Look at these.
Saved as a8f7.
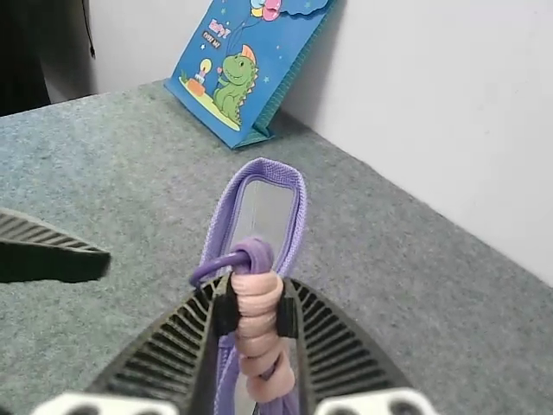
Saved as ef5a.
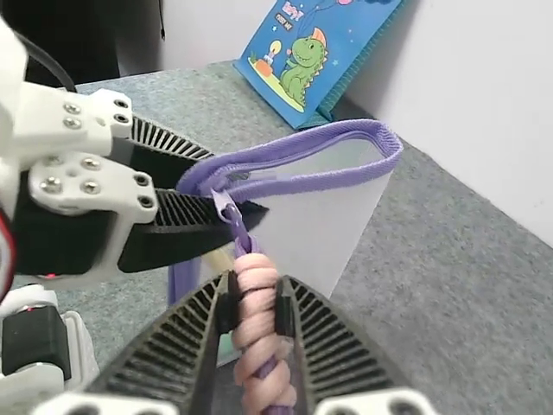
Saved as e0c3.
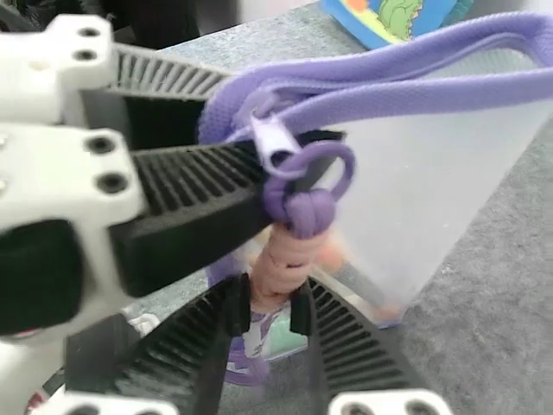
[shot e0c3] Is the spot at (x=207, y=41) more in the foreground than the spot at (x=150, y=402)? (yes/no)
No.

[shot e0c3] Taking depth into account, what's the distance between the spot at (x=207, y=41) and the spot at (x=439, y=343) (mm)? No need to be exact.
My estimate is 505 millimetres.

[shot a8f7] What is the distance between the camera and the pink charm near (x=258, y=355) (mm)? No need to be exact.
130 millimetres.

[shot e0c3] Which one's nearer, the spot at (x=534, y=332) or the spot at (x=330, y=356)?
The spot at (x=330, y=356) is nearer.

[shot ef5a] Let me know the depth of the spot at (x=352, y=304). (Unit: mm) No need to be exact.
It's about 383 millimetres away.

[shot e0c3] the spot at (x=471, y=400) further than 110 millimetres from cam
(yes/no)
Yes.

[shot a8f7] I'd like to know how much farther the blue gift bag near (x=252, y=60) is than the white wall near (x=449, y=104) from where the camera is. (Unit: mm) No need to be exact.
My estimate is 90 millimetres.

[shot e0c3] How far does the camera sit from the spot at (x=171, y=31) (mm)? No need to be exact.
1211 millimetres or so.

